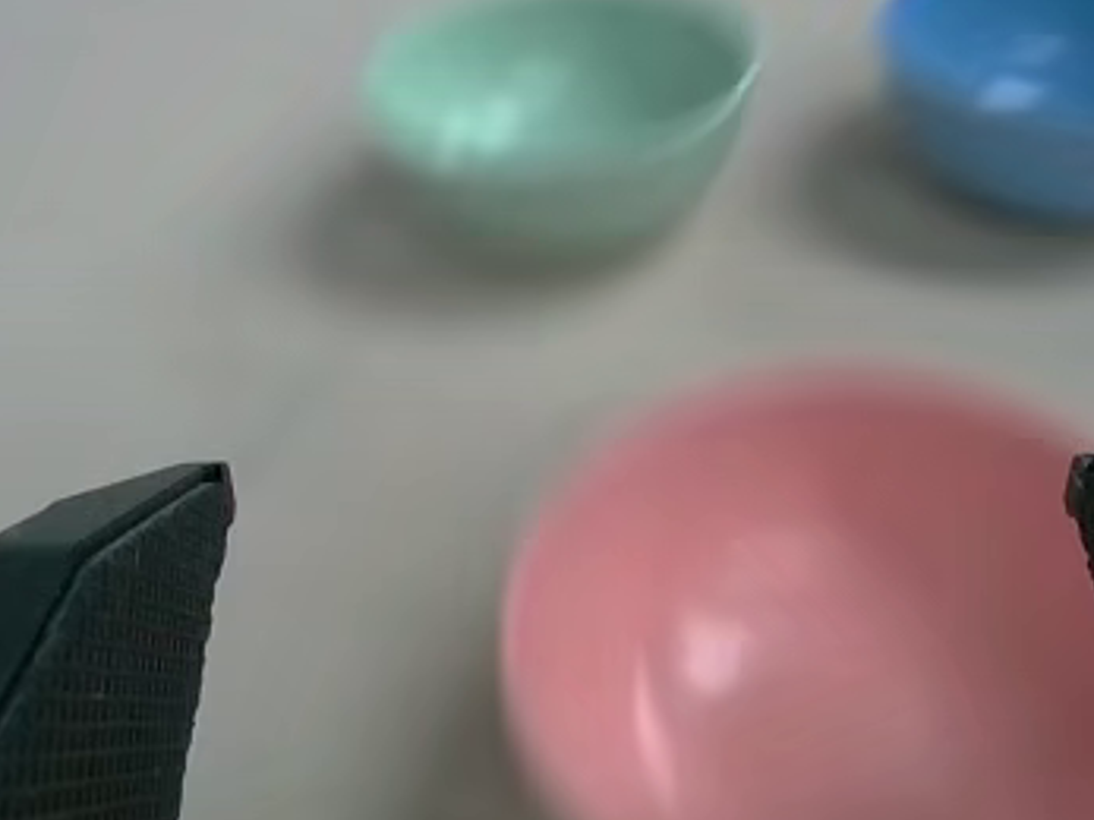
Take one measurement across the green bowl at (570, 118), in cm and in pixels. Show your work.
Real size ≈ 11.8 cm
Endpoints: (373, 118), (739, 118)
Size in the image = 739 − 373 = 366 px
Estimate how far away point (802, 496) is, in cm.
28.6
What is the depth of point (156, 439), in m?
0.352
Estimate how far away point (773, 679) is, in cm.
27.3
